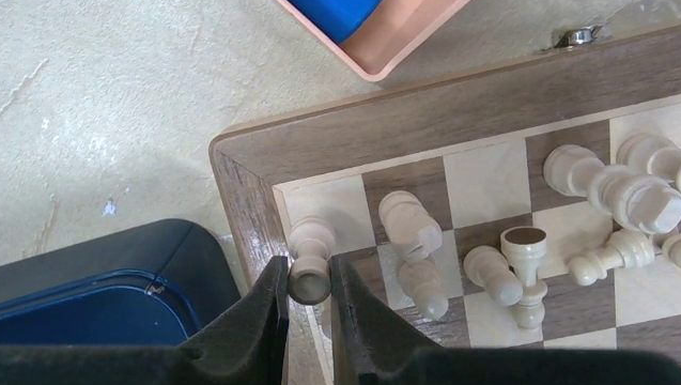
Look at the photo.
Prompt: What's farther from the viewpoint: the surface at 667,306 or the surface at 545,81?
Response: the surface at 667,306

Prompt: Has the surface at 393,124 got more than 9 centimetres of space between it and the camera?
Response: yep

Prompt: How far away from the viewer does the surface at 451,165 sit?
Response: 17.6 centimetres

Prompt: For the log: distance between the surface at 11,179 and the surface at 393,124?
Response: 16.5 centimetres

